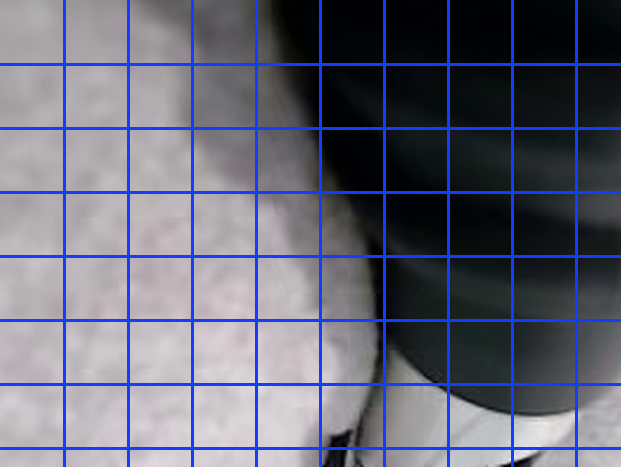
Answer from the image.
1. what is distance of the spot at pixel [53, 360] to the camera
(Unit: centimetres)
6.1
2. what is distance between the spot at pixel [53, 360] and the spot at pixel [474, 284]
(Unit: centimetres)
3.9
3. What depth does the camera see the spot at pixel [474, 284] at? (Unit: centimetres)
6.8
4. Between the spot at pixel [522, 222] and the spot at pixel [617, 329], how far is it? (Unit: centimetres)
1.7
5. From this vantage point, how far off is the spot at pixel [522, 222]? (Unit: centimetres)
6.5
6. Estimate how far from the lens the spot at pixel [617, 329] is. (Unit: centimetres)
7.2
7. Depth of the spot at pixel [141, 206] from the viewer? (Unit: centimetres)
6.3
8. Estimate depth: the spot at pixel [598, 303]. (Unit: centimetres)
6.6
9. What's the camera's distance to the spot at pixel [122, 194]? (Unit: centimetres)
6.3
